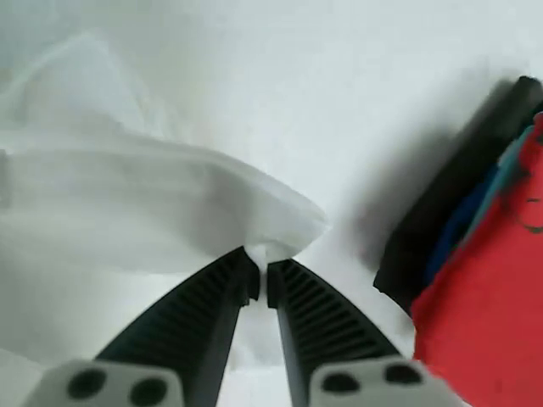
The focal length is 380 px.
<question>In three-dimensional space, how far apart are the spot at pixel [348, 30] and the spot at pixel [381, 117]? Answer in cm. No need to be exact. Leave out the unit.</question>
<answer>5</answer>
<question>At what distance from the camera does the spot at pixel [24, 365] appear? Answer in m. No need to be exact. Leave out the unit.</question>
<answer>0.24</answer>
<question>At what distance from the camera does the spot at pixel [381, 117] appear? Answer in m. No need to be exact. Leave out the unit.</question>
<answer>0.23</answer>
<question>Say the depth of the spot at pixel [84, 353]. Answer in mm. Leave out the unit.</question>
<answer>241</answer>
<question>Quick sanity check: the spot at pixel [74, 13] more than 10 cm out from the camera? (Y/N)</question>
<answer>Y</answer>
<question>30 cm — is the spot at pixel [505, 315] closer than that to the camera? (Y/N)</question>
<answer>Y</answer>
